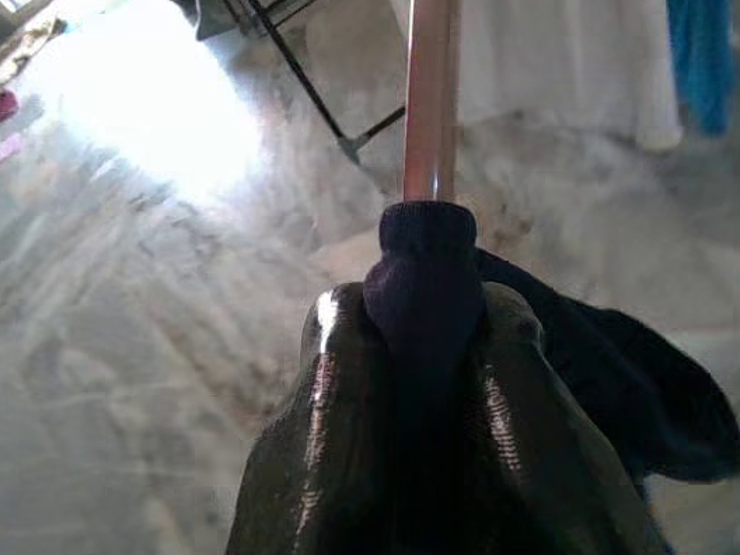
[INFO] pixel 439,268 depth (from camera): 73 millimeters.
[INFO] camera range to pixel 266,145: 1409 millimeters.
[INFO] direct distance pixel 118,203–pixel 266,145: 442 millimeters.
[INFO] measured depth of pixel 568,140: 1086 millimeters.
